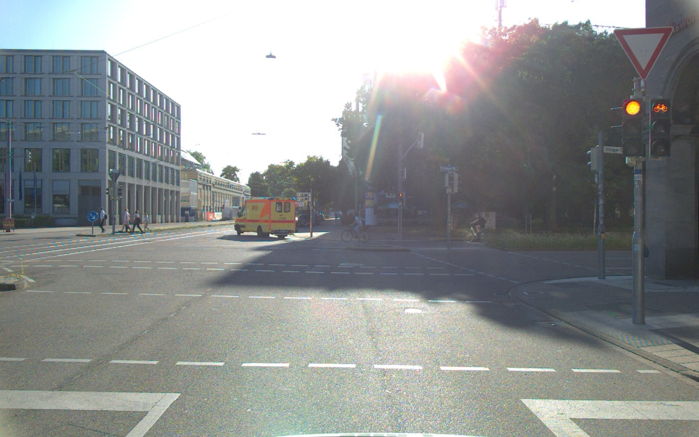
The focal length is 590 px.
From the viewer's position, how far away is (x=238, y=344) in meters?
7.12

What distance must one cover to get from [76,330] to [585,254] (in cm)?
1924

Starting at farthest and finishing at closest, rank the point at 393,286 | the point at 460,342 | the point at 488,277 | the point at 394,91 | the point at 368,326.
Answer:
the point at 394,91 → the point at 488,277 → the point at 393,286 → the point at 368,326 → the point at 460,342

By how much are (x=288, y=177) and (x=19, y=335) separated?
72.2 m

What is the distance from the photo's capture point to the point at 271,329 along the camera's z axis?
823 cm

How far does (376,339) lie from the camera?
24.6 feet

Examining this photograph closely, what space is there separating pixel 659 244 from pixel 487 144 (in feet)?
92.6

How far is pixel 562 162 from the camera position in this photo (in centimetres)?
4356

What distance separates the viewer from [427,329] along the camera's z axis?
27.7 ft

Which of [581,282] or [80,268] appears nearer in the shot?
[581,282]

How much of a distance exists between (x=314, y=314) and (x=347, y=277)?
5.78 m

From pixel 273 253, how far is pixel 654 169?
13.6m

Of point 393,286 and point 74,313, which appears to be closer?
point 74,313

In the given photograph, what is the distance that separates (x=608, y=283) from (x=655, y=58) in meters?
5.97

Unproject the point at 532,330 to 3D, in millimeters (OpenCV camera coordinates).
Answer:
(2543, 1580, 8423)

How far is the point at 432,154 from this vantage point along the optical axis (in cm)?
4405

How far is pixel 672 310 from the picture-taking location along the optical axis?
9.38 metres

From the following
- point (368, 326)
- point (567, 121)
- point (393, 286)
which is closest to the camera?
point (368, 326)

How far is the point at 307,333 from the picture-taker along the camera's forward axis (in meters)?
7.86

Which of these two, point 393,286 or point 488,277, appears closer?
point 393,286

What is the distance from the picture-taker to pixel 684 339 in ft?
24.5

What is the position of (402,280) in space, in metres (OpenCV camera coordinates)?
(1.16, 1.55, 14.50)

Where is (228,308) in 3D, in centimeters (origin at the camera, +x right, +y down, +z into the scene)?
(-212, 149, 981)
